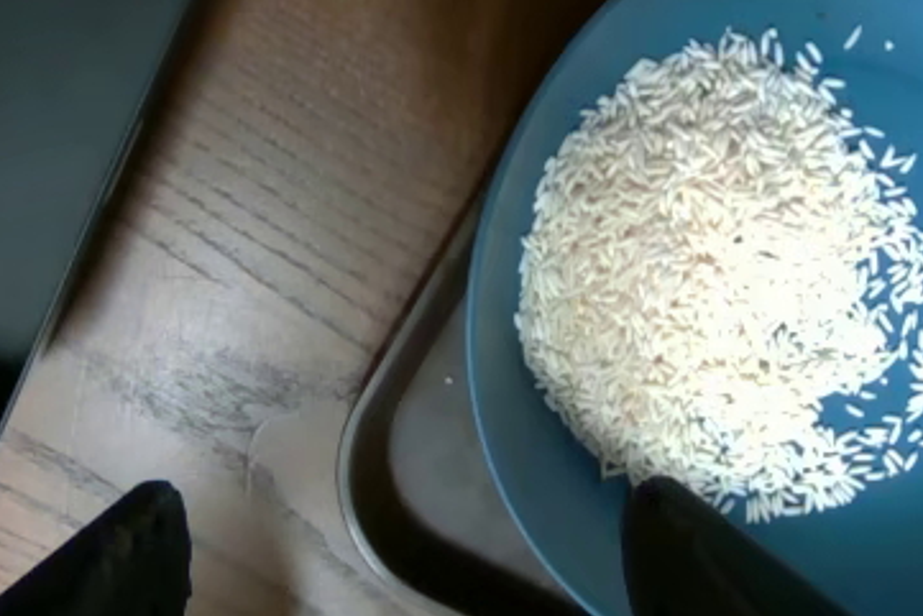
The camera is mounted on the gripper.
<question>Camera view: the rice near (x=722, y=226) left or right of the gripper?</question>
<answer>right</answer>
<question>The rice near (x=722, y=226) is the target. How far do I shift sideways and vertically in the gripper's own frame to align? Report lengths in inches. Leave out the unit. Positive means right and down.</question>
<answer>(3.3, 1.0)</answer>
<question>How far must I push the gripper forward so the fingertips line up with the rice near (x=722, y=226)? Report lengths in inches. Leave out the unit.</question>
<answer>5.1</answer>
